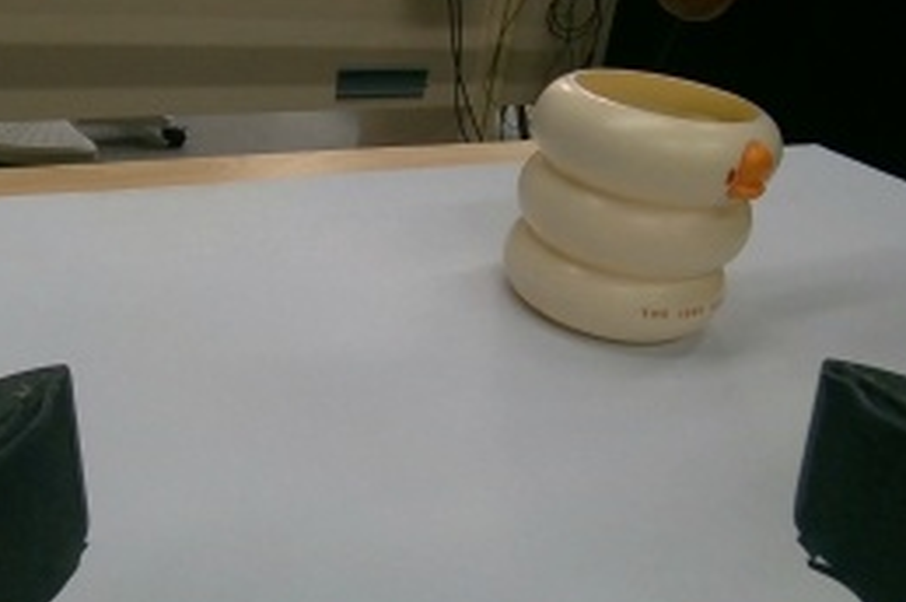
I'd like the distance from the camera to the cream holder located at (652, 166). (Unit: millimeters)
Approximately 287 mm.
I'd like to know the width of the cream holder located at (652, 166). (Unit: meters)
Looks like 0.096 m.
